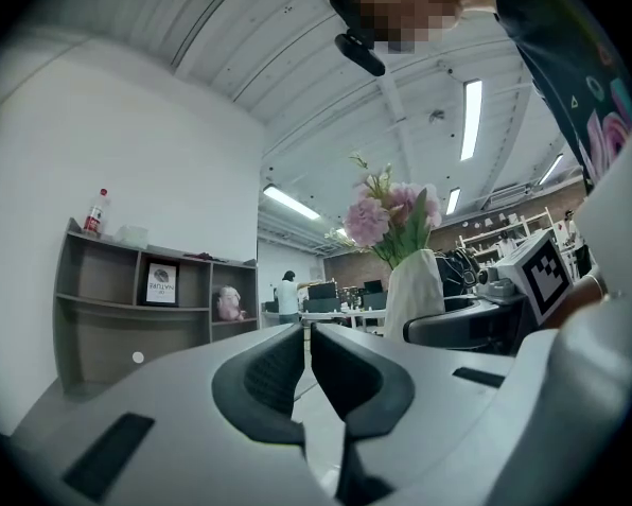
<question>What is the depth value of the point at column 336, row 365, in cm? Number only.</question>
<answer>7.8</answer>
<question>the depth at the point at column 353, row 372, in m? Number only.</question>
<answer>0.068</answer>
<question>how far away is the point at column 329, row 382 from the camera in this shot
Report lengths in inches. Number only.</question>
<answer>3.2</answer>
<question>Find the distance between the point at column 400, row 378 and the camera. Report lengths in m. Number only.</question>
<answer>0.050</answer>
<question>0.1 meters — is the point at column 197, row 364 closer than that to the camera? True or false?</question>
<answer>True.</answer>
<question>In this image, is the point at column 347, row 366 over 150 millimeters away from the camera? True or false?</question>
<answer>False.</answer>
